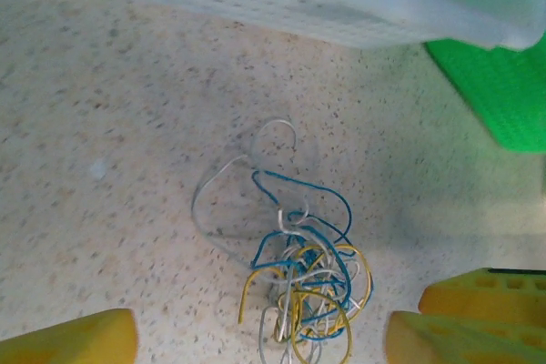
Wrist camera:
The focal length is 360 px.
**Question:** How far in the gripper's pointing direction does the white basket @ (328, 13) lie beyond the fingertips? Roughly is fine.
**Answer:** approx. 14cm

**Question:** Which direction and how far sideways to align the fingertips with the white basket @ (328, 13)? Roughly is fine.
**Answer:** right by 3cm

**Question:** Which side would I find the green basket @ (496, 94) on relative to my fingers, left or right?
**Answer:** right

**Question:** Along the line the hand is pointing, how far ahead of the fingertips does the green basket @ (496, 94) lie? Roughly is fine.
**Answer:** approx. 25cm

